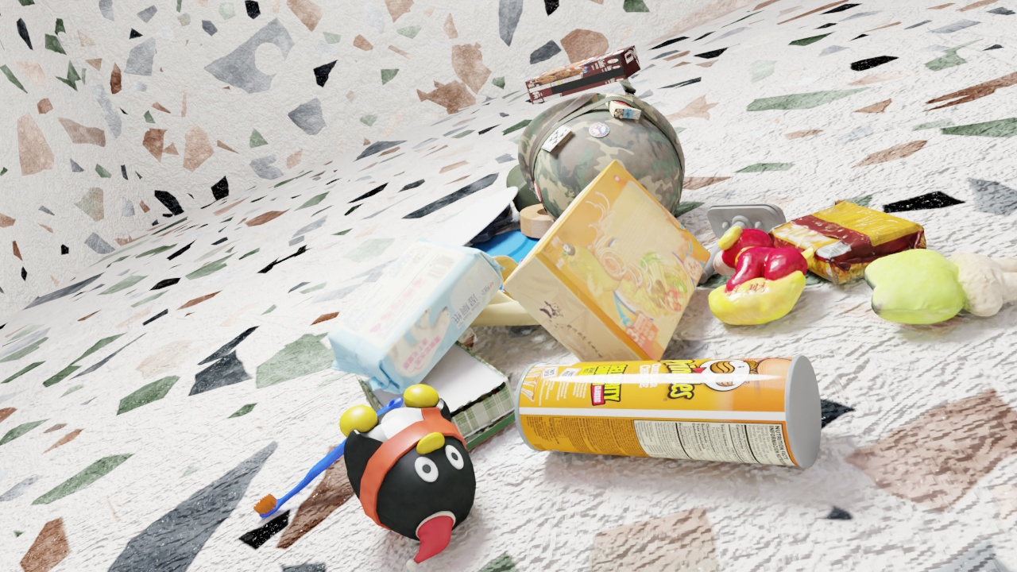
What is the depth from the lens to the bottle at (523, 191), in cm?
127.8
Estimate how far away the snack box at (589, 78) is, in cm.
95.3
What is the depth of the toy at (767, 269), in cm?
70.1
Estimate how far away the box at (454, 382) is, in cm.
74.0
